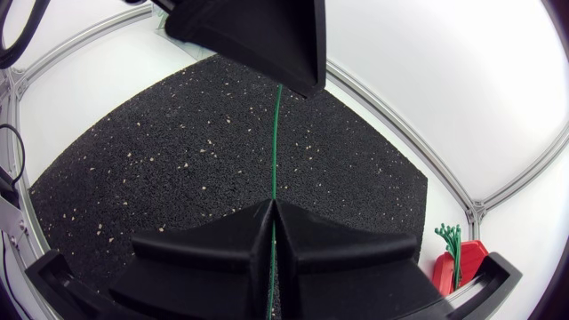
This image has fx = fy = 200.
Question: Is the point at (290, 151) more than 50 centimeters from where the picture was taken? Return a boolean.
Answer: False

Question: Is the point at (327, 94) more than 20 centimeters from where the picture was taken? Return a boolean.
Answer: True

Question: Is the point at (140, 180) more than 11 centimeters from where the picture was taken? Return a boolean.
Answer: True

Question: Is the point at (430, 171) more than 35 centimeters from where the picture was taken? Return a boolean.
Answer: True

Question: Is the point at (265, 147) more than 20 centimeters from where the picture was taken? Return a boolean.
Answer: True

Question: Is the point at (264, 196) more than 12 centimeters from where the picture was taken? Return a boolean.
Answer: True

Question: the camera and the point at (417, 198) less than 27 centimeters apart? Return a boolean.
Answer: False

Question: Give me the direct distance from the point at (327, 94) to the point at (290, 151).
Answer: Approximately 20.9 centimeters

